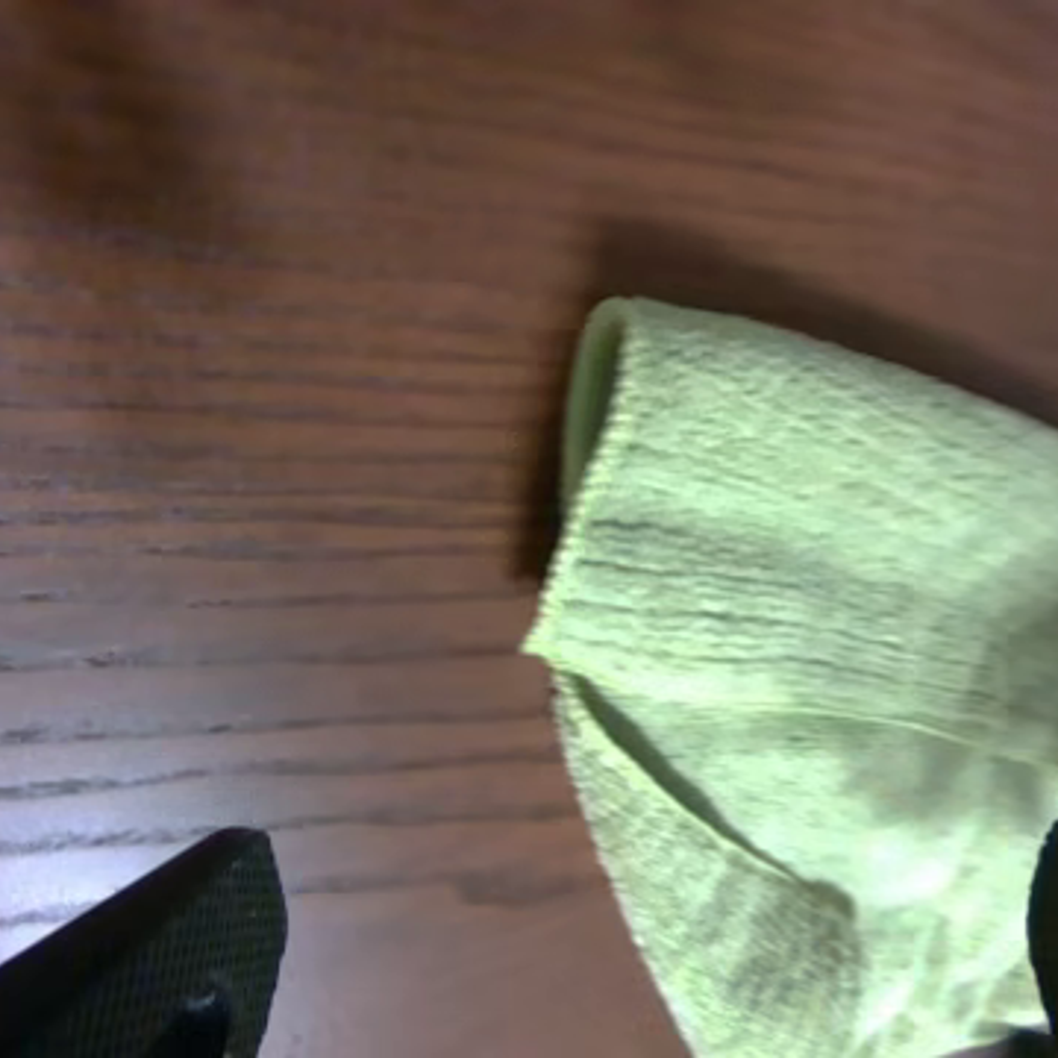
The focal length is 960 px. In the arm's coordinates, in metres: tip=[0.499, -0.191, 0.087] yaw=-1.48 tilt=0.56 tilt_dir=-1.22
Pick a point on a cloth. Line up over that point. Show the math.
Cloth: at (915, 636)
Spot straight below the gripper: (361, 576)
Offset right in the image ~ 0.132 m
Offset up in the image ~ -0.037 m
Image right, in the arm's axes = (cos(yaw), sin(yaw)) = (cos(-1.48), sin(-1.48)) = (0.091, -0.996)
Image up, in the arm's axes = (-sin(yaw), cos(yaw)) = (0.996, 0.091)
Move = offset right * image right + offset up * image up = 0.132 * (0.091, -0.996) + (-0.037) * (0.996, 0.091) = (-0.025, -0.135) m
Target = tip + move = (0.499, -0.191) + (-0.025, -0.135) = (0.474, -0.326) m
Length of the move = sqrt((-0.025)**2 + (-0.135)**2) = 0.137 m
Lined up before moving (within 0.02 m)? 0.137 >= 0.02, so no
